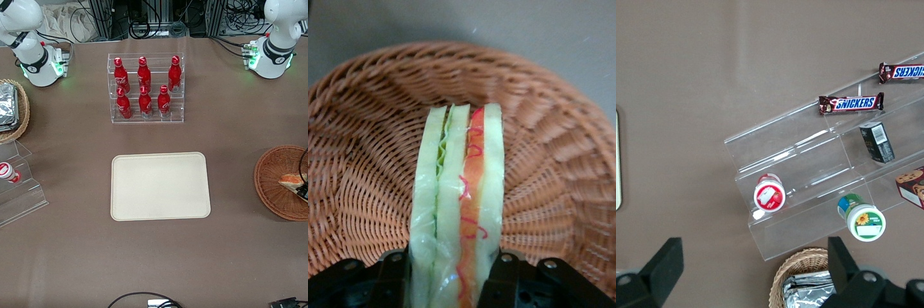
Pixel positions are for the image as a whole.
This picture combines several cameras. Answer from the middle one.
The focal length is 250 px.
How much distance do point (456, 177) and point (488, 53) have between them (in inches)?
3.12

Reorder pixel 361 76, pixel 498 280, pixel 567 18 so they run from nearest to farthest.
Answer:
1. pixel 498 280
2. pixel 361 76
3. pixel 567 18

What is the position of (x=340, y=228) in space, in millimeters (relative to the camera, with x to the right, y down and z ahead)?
(-115, 70, 240)

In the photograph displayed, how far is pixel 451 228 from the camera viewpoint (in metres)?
0.126

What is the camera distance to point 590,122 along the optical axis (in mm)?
152

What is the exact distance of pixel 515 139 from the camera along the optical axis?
7.93 inches

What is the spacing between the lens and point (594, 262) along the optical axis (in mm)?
192

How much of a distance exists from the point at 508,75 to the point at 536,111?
0.036 meters

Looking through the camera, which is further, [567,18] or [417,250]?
[567,18]

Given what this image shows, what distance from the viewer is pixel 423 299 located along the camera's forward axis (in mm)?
118

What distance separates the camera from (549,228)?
0.695 ft

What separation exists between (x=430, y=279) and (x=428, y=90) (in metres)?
0.128

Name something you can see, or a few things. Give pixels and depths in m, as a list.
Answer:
- sandwich (457, 205): 0.129 m

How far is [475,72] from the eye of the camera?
0.161 metres

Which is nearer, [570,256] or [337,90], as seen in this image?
[337,90]

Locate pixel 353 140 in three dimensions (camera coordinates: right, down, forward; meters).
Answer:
(-0.092, -0.011, 0.218)

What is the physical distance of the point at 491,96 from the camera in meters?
0.182

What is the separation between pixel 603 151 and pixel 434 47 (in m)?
0.126
